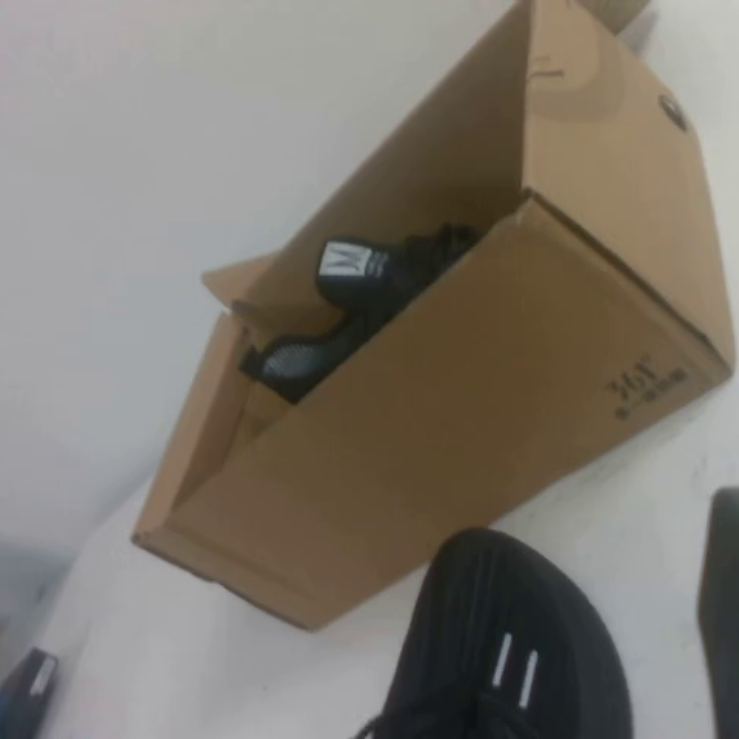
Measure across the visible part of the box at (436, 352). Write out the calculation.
Real span ≈ 36.9 cm
Opposite edges: (189, 572), (691, 128)
Span in pixels = sqrt((691 - 189)^2 + (572 - 128)^2) = 670 px
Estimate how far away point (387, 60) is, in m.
0.743
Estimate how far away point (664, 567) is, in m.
0.372
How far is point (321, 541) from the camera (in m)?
0.505
